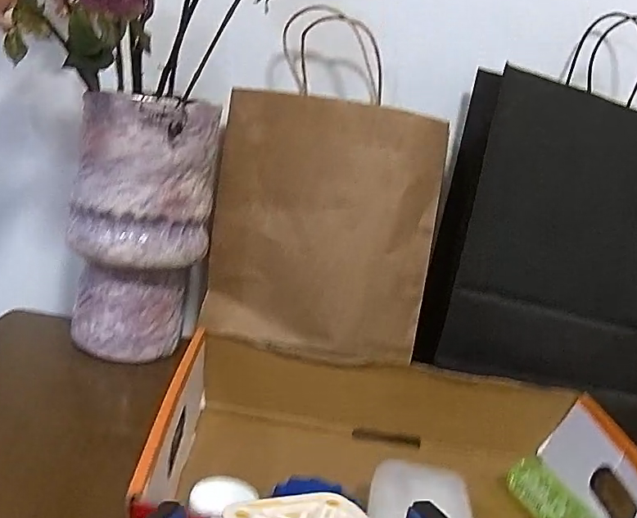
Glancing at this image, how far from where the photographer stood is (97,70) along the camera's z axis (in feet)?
1.587

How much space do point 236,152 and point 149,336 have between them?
0.189 meters

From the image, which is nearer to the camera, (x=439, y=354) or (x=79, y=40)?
(x=79, y=40)

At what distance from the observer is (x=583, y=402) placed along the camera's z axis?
0.474 metres

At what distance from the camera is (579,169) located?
0.498m

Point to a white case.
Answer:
(422, 498)

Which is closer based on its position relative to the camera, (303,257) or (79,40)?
(79,40)

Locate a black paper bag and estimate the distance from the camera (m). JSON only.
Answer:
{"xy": [573, 244], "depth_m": 0.509}

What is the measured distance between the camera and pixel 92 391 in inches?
18.65

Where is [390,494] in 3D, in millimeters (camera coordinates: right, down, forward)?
(43, 138, 340)

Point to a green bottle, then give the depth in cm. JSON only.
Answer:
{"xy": [548, 494], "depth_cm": 39.3}

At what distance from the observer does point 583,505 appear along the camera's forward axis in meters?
0.380

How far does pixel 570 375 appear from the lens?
0.530m

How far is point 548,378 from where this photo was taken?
0.531m

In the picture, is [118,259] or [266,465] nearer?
[266,465]

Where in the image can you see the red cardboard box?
(172, 441)

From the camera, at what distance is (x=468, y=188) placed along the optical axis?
1.726 feet

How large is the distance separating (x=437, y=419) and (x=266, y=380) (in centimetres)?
14.5

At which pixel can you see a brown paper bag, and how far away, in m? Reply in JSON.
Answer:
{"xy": [319, 228], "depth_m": 0.555}

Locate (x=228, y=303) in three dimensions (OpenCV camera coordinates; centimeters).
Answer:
(-8.6, 4.2, 58.0)

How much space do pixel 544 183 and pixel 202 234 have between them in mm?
306

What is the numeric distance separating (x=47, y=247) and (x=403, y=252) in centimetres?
38.1
